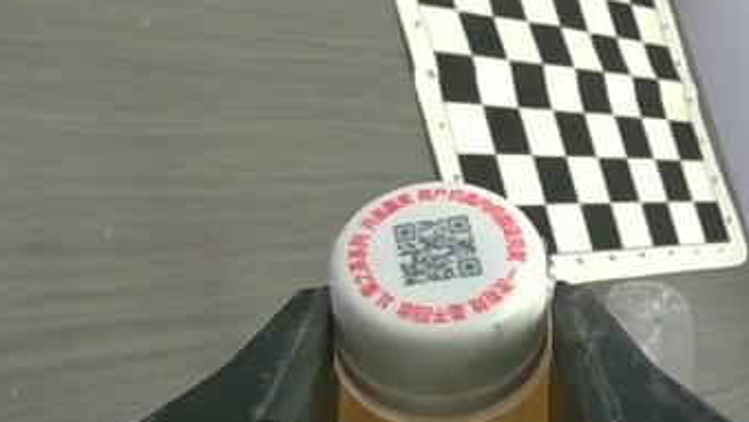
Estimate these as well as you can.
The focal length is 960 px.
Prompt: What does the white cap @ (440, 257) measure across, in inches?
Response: 1.1 in

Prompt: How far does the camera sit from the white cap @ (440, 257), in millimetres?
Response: 129 mm

